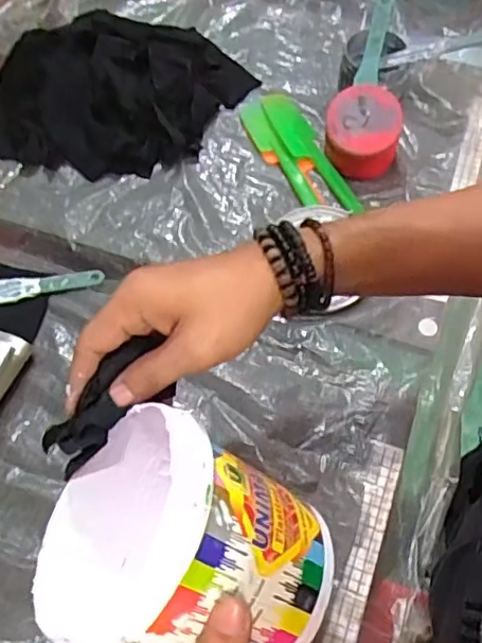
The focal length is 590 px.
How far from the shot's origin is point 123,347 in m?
0.354

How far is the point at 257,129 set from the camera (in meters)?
0.805

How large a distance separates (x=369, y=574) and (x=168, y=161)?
1.805ft

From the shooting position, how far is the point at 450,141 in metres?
0.777

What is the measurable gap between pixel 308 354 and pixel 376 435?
110 millimetres

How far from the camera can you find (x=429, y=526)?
0.588 metres

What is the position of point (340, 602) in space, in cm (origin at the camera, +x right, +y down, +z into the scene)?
(9.0, 25.4, 53.7)

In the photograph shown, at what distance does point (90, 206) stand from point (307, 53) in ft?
1.352

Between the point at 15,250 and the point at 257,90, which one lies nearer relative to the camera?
the point at 15,250

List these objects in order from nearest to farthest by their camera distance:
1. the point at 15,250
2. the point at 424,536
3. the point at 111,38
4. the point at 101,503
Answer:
the point at 101,503, the point at 424,536, the point at 15,250, the point at 111,38

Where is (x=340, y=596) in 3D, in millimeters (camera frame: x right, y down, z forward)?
(91, 250, 539)

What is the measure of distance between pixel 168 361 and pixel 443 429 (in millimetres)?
392

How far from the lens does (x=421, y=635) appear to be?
52.2cm

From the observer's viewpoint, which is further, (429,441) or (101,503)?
(429,441)

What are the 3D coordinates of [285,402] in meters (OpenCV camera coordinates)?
(0.047, 0.085, 0.623)

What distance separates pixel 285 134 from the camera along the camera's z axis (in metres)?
0.796

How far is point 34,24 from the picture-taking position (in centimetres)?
89.5

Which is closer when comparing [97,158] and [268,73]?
[97,158]

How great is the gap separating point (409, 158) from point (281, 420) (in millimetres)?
390

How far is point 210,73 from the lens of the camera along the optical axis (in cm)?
86.2

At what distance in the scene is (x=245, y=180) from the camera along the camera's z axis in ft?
2.537

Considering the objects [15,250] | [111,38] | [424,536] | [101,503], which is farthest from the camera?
[111,38]
